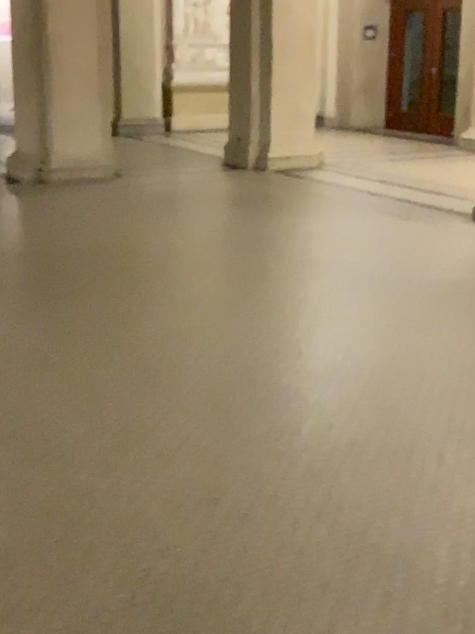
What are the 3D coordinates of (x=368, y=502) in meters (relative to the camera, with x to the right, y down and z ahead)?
(0.43, 0.61, 3.32)

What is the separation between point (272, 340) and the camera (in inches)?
196

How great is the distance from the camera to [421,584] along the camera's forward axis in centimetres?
284

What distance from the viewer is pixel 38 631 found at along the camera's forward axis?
8.57 ft

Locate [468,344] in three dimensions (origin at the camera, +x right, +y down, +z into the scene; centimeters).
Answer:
(114, 14, 494)

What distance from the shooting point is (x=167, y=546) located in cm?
305

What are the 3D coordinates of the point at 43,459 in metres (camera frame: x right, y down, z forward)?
(-0.70, 0.51, 3.64)

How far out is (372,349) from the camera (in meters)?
4.86

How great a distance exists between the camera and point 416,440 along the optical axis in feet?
12.5

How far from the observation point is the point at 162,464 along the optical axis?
360 cm

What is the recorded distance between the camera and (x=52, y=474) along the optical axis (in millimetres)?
3521

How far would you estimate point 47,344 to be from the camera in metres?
4.90
